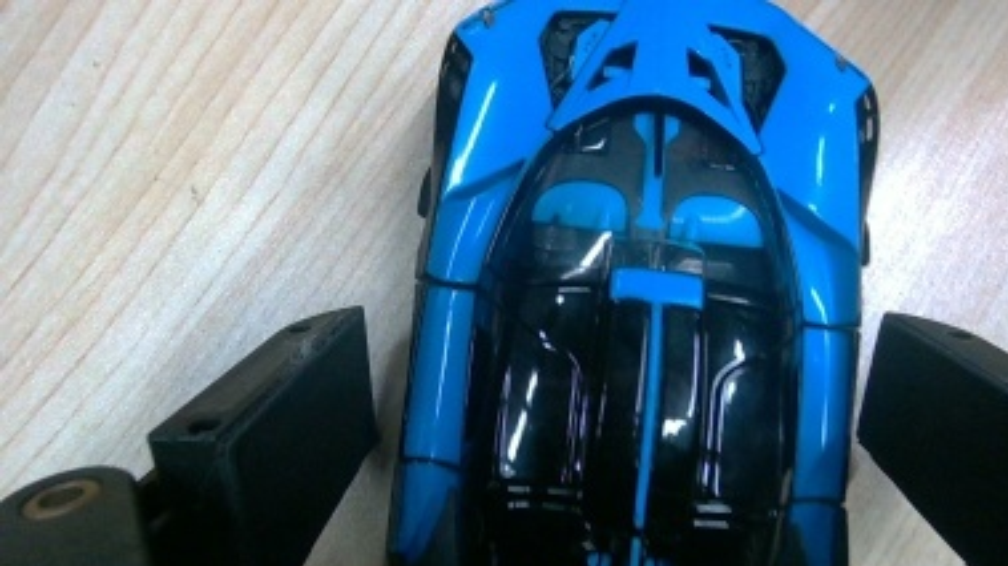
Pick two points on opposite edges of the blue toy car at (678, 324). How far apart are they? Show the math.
Physical size ≈ 6.0 cm
Endpoints: (416, 308), (857, 335)
Apparent size = sqrt((857 - 416)^2 + (335 - 308)^2) = 442 px
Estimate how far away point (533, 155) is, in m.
0.084
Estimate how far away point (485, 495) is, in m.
0.068
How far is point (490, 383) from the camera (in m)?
0.070
